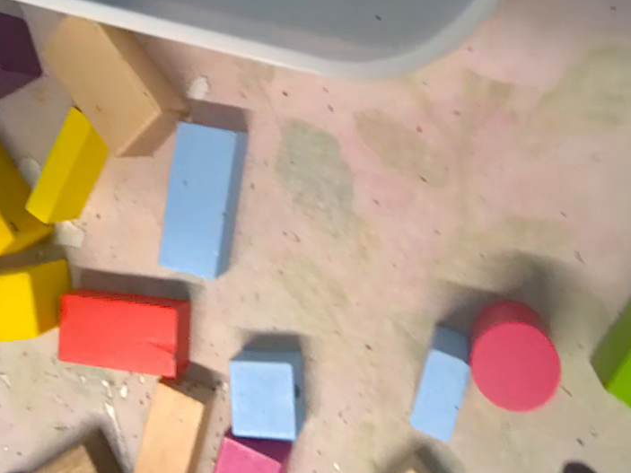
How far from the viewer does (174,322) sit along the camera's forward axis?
0.270m

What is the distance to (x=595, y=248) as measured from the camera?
0.793 ft

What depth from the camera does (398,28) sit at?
0.797 feet

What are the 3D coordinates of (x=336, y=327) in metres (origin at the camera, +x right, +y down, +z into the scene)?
(0.008, 0.034, 0.269)

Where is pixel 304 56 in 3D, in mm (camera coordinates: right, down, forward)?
(-4, -54, 189)

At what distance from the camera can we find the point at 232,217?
0.879 ft

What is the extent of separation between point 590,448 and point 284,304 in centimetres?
12.9

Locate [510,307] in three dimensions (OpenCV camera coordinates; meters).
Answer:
(0.073, 0.023, 0.242)

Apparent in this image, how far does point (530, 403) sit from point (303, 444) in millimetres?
101

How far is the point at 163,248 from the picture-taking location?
0.870 ft

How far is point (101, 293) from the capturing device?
0.942ft

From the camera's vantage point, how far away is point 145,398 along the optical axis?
0.294 m

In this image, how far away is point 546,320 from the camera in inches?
9.82

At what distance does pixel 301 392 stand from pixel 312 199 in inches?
2.99

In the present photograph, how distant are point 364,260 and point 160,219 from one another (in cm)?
9.6

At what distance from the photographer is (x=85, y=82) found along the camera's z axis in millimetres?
248

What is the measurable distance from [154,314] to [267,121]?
0.308 feet

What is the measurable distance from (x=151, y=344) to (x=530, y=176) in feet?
0.569
